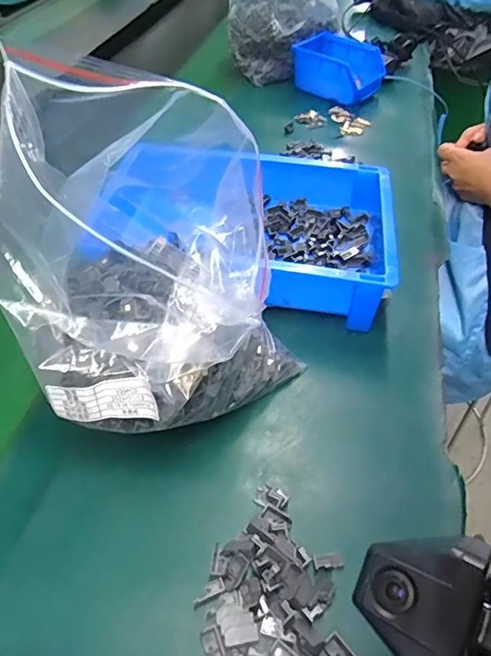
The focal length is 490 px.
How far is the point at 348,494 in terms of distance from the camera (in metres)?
0.376

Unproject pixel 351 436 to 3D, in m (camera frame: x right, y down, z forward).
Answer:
(0.092, 0.094, 0.418)

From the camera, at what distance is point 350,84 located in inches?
32.68

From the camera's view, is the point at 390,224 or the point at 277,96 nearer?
the point at 390,224

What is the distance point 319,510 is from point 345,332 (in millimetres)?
189

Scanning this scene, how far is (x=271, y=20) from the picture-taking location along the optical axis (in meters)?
0.873

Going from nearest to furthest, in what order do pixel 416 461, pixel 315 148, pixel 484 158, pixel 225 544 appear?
pixel 225 544 < pixel 416 461 < pixel 484 158 < pixel 315 148

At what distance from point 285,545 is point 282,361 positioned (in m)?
0.154

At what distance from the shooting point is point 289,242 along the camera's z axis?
1.809 feet

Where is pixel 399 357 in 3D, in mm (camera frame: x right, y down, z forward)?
(151, 29, 469)

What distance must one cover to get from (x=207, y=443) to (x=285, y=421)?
7.0 centimetres

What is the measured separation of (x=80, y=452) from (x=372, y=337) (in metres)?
0.288

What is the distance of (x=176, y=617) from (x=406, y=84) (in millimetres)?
981

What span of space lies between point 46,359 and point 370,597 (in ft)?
0.804

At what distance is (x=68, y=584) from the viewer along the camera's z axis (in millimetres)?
329

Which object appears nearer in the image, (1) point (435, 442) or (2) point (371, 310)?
(1) point (435, 442)

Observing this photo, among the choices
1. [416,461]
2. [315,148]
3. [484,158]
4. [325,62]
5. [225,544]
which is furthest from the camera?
[325,62]

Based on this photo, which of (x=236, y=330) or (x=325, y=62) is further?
(x=325, y=62)

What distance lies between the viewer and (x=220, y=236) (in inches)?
14.59

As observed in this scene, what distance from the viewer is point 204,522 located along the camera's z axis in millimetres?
356

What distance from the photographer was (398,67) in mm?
977

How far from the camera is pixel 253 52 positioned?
35.64 inches

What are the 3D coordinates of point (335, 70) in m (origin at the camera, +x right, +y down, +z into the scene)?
(0.155, -0.441, 0.824)
